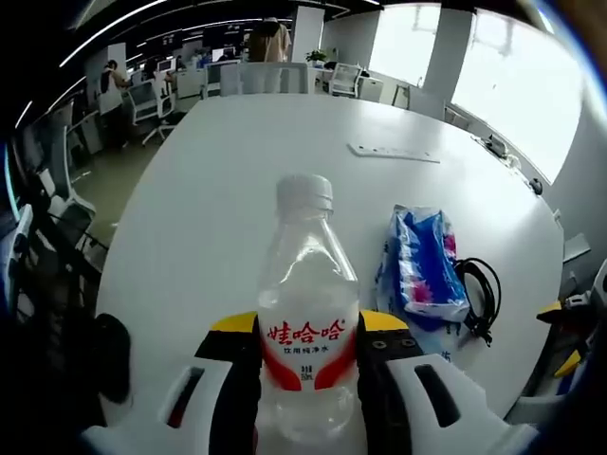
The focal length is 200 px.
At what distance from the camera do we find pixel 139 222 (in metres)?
0.21

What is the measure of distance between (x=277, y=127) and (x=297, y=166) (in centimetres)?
19.3

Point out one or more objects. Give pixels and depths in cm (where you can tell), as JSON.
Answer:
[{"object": "water bottle", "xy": [305, 313]}, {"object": "tissue pack", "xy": [424, 265], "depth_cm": 18.5}]

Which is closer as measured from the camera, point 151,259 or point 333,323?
point 333,323

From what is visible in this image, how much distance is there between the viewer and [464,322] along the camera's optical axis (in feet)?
0.51

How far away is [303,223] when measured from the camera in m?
0.09

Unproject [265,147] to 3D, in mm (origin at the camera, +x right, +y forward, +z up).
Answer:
(-89, 370, 157)

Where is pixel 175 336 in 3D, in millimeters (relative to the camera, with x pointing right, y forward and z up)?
(-126, 136, -104)

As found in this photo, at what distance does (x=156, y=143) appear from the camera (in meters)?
1.86

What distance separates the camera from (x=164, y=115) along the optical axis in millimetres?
1723

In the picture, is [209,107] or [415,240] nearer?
[415,240]

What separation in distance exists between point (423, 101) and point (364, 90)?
1.96 m

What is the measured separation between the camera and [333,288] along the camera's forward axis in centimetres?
8.3

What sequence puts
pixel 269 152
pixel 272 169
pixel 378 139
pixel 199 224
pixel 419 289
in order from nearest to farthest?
1. pixel 419 289
2. pixel 199 224
3. pixel 272 169
4. pixel 269 152
5. pixel 378 139

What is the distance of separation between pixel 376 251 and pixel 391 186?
0.16 meters

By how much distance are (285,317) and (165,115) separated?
2863 millimetres

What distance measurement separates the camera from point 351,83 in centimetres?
254.7

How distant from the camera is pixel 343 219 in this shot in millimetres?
262
